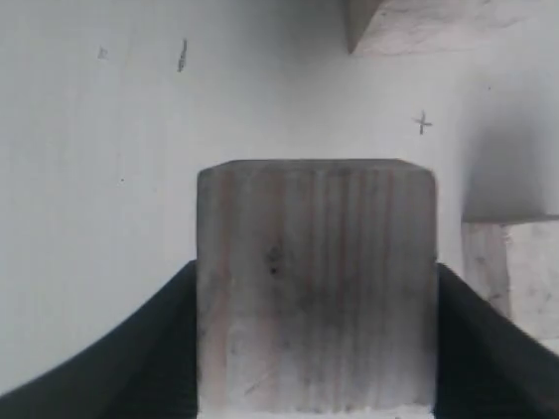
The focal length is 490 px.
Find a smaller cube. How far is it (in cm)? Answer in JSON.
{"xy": [544, 270], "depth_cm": 17.1}
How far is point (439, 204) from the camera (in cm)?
20.9
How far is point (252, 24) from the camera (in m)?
0.21
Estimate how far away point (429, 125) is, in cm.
21.1
